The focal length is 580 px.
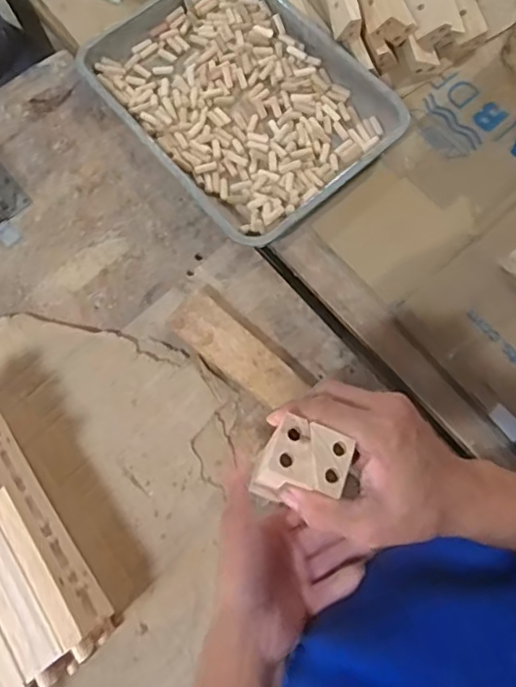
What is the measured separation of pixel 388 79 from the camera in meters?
0.764

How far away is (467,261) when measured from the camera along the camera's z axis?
0.715 metres

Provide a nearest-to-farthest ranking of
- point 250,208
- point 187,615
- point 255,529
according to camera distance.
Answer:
point 255,529 < point 187,615 < point 250,208

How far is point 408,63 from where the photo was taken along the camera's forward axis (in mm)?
756

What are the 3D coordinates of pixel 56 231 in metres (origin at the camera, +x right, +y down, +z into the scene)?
(-0.258, -0.146, 0.723)

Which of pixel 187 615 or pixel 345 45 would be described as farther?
pixel 345 45

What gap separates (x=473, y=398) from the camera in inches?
27.20

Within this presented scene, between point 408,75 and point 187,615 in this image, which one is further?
point 408,75

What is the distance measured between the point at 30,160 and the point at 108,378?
0.319 metres

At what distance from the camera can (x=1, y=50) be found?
82.8 cm

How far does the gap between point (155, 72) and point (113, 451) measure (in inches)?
19.97

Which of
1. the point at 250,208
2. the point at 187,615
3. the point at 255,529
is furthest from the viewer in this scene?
the point at 250,208

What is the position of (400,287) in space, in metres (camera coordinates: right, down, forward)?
(0.174, -0.072, 0.709)

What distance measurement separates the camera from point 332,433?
1.377 ft

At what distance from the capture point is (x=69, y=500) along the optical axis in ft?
2.179

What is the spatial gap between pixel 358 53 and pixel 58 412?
1.980 feet

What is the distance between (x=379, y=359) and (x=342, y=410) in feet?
1.027

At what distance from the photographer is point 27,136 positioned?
2.454 feet

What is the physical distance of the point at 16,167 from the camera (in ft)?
2.420

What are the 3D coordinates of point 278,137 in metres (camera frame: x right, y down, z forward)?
(0.027, -0.276, 0.734)

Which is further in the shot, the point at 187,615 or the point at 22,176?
the point at 22,176

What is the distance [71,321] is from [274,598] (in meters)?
0.377

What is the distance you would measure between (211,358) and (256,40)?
454 mm
